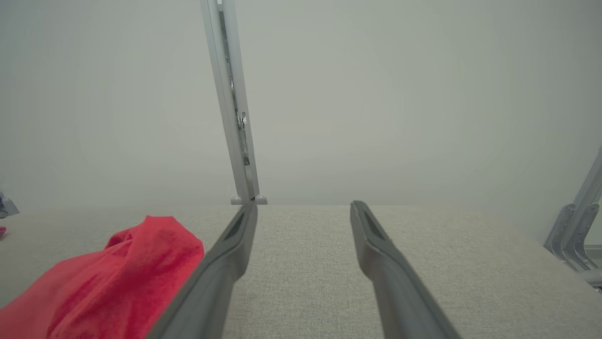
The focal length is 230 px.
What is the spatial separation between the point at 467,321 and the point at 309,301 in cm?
15.8

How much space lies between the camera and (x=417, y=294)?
0.205 feet

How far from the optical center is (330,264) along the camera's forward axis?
29.5 centimetres

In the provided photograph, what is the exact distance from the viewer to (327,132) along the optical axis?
0.64m

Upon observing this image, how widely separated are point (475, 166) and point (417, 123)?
21.4 centimetres

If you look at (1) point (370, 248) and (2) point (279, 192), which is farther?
(2) point (279, 192)

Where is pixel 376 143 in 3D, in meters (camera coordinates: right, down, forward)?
(0.212, -0.125, 0.642)

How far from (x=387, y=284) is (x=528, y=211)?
89.3 cm

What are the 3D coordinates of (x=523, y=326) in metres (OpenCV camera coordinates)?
(0.220, 0.135, 0.215)

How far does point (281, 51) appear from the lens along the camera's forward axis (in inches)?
22.47

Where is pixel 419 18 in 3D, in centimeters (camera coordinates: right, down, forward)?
(26.8, -38.3, 50.7)

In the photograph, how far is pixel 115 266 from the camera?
0.519ft

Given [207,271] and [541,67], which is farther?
[541,67]

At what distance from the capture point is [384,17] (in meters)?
0.52

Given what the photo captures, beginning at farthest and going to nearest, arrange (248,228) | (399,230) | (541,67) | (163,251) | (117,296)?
1. (541,67)
2. (399,230)
3. (163,251)
4. (117,296)
5. (248,228)

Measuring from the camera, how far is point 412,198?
2.297ft

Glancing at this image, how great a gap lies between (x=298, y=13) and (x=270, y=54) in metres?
0.11

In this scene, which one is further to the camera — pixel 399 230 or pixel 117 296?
pixel 399 230

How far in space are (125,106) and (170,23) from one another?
0.892ft

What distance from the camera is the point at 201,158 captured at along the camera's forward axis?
0.71m

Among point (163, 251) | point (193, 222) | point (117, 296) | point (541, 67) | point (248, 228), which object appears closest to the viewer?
point (248, 228)

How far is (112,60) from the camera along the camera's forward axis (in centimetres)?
60.1

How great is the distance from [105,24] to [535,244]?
1.01 meters
